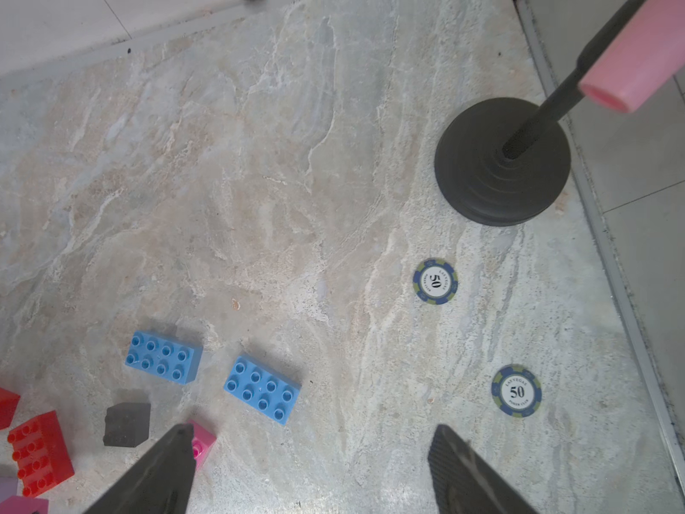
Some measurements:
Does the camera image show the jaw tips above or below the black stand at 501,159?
below
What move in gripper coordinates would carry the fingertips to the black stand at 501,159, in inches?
right: 7, up: 2, forward: 8
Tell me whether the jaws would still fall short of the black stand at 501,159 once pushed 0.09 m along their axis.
yes
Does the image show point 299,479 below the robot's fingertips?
yes
